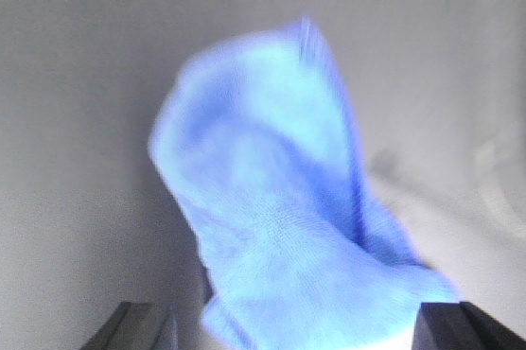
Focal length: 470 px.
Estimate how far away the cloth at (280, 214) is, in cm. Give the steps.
Real size ≈ 16.0 cm
Endpoints: (197, 56), (351, 347)
Apparent size = √((351 - 197)² + (347 - 56)²) = 329 px
Depth = focal length · real size / apparent size = 470 · 16.0 / 329 = 22.9 cm
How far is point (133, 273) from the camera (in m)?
0.232
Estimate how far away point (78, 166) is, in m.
0.227
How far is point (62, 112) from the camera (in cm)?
22.5
